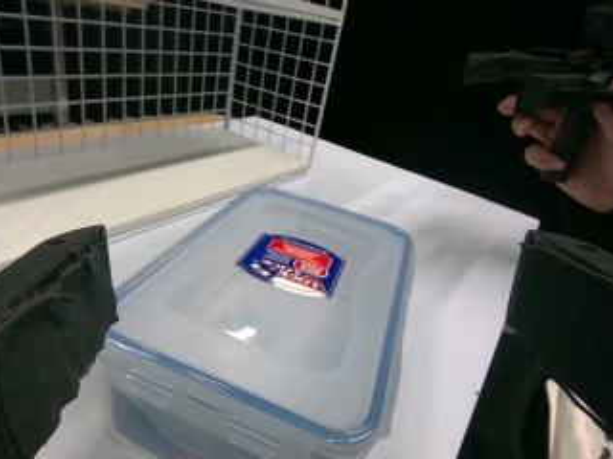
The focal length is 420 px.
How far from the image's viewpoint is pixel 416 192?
58.5cm

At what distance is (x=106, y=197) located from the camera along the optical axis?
35.9 cm

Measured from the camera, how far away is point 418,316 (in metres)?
0.33

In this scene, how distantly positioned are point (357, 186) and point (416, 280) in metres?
0.21

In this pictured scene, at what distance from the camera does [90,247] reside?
0.07 metres

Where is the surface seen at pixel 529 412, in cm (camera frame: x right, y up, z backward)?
(13.2, -10.9, -25.7)

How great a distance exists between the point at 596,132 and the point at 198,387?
394 mm

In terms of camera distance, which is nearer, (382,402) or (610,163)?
(382,402)

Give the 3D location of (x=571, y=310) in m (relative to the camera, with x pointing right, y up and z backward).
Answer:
(0.047, -0.015, -0.078)

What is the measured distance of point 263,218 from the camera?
0.907 ft

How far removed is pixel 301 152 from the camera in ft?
2.14

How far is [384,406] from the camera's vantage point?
16.0cm

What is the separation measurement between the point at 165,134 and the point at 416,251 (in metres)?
0.38

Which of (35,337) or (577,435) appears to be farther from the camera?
(577,435)

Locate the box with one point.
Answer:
(269, 316)

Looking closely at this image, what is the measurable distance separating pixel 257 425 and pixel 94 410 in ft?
0.33

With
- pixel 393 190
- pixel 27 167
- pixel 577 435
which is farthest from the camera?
pixel 393 190

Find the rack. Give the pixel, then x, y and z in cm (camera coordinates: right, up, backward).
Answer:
(96,115), at (-28.4, 15.4, -53.9)

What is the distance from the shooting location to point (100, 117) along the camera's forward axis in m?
0.54
